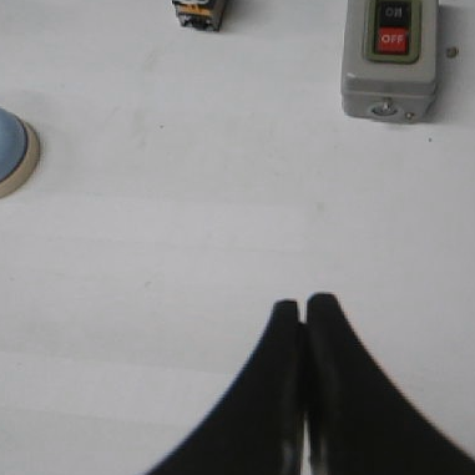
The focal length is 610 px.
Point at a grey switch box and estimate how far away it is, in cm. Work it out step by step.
Location: (388, 85)
Edges: (345, 39), (437, 41)
Size in pixels = √((437 - 345)² + (41 - 39)²) = 92 px
Physical size ≈ 5.7 cm
Depth = focal length · physical size / size in pixels = 610 · 5.7 / 92 = 37.8 cm
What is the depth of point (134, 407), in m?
0.346
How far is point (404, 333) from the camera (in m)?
0.360
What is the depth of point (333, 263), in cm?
37.9
